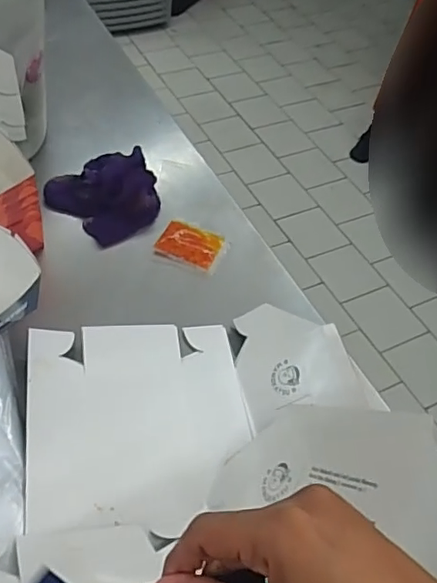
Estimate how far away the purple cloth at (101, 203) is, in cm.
75.5
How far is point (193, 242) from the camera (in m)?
0.720
